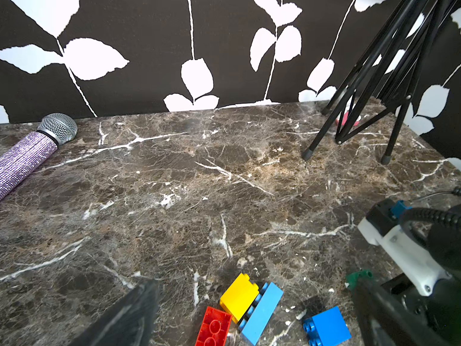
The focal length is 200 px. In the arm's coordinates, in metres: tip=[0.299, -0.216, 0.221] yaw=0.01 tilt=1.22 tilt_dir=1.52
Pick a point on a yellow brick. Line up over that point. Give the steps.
Yellow brick: pixel (242, 292)
Where the gripper would land: (228, 336)
Offset right in the picture ≈ 0.014 m
Offset up in the picture ≈ 0.041 m
Picture right, in the arm's axes = (cos(yaw), sin(yaw)) = (cos(0.01), sin(0.01)) = (1.000, 0.010)
Picture up, in the arm's axes = (-sin(yaw), cos(yaw)) = (-0.010, 1.000)
Move = offset right × picture right + offset up × picture up = 0.014 × (1.000, 0.010) + 0.041 × (-0.010, 1.000) = (0.014, 0.041) m
Goal = tip + move = (0.299, -0.216) + (0.014, 0.041) = (0.313, -0.175) m
Distance to move = √(0.014² + 0.041²) = 0.043 m
Lined up already (within 0.02 m)? 0.043 ≥ 0.02, so no
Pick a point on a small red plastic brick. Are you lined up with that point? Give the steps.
Small red plastic brick: pixel (210, 344)
Where the gripper would land: (228, 336)
Offset right in the picture ≈ -0.019 m
Offset up in the picture ≈ -0.007 m
Picture right, in the arm's axes = (cos(yaw), sin(yaw)) = (cos(0.01), sin(0.01)) = (1.000, 0.010)
Picture up, in the arm's axes = (-sin(yaw), cos(yaw)) = (-0.010, 1.000)
Move = offset right × picture right + offset up × picture up = -0.019 × (1.000, 0.010) + (-0.007) × (-0.010, 1.000) = (-0.019, -0.007) m
Goal = tip + move = (0.299, -0.216) + (-0.019, -0.007) = (0.280, -0.223) m
Distance to move = √((-0.019)² + (-0.007)²) = 0.02025 m
Lined up (within 0.02 m)? 0.02025 ≥ 0.02, so no
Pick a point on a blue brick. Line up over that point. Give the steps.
Blue brick: pixel (326, 329)
Where the gripper would land: (228, 336)
Offset right in the picture ≈ 0.116 m
Offset up in the picture ≈ 0.007 m
Picture right, in the arm's axes = (cos(yaw), sin(yaw)) = (cos(0.01), sin(0.01)) = (1.000, 0.010)
Picture up, in the arm's axes = (-sin(yaw), cos(yaw)) = (-0.010, 1.000)
Move = offset right × picture right + offset up × picture up = 0.116 × (1.000, 0.010) + 0.007 × (-0.010, 1.000) = (0.116, 0.008) m
Goal = tip + move = (0.299, -0.216) + (0.116, 0.008) = (0.415, -0.208) m
Distance to move = √(0.116² + 0.008²) = 0.116 m
Lined up already (within 0.02 m)? 0.116 ≥ 0.02, so no
